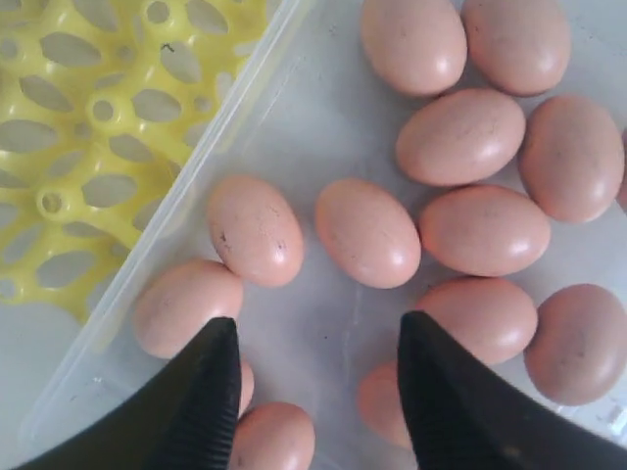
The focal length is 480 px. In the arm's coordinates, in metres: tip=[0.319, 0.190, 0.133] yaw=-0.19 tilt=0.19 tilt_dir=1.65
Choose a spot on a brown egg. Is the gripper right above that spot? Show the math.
Brown egg: pixel (464, 136)
Spot straight below the gripper: (323, 246)
Offset right in the picture ≈ 0.062 m
Offset up in the picture ≈ 0.053 m
Picture right, in the arm's axes = (cos(yaw), sin(yaw)) = (cos(-0.19), sin(-0.19)) = (0.982, -0.189)
Picture up, in the arm's axes = (-sin(yaw), cos(yaw)) = (0.189, 0.982)
Move = offset right × picture right + offset up × picture up = 0.062 × (0.982, -0.189) + 0.053 × (0.189, 0.982) = (0.071, 0.040) m
New position = tip + move = (0.319, 0.190) + (0.071, 0.040) = (0.390, 0.230) m
Length of the move = √(0.071² + 0.040²) = 0.081 m
Lined up (within 0.02 m)? 0.081 ≥ 0.02, so no
